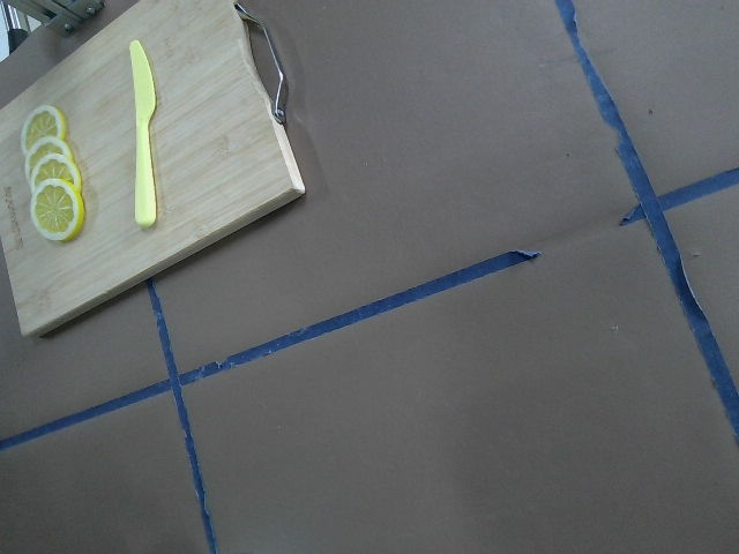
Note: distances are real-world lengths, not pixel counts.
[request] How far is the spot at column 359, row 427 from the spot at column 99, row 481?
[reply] About 27.0 cm
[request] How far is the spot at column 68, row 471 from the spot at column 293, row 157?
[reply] About 36.9 cm
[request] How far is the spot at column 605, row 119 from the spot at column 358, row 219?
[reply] About 18.3 cm
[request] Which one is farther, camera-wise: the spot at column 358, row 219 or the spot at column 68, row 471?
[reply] The spot at column 68, row 471
